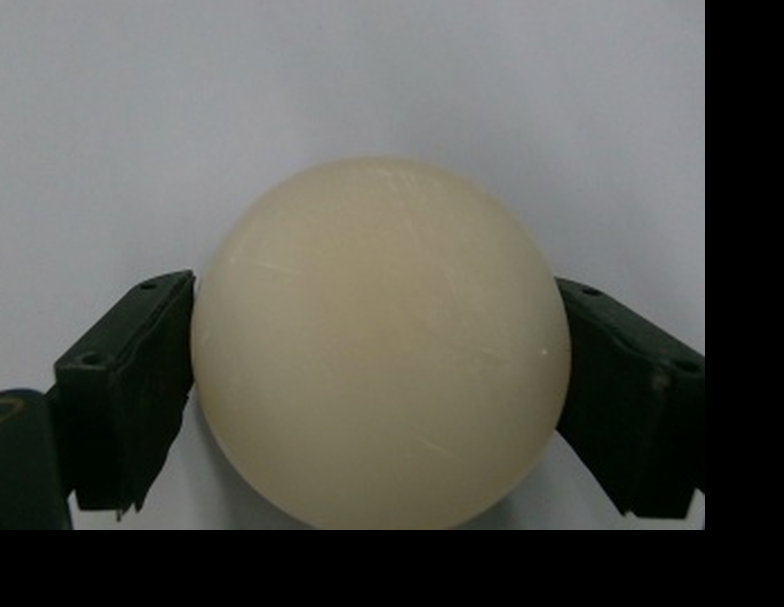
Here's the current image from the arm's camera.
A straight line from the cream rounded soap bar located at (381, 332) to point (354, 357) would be 0.5 centimetres long.
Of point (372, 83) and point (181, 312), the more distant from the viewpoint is point (372, 83).
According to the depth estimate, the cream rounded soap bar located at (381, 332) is 6.5 centimetres from the camera.
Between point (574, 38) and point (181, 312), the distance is 12.9 centimetres.
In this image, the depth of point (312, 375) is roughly 6.3 centimetres.
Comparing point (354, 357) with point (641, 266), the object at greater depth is point (641, 266).
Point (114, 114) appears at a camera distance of 12.2 centimetres.
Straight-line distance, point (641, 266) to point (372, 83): 8.2 centimetres.
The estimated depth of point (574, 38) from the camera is 13.8 centimetres.
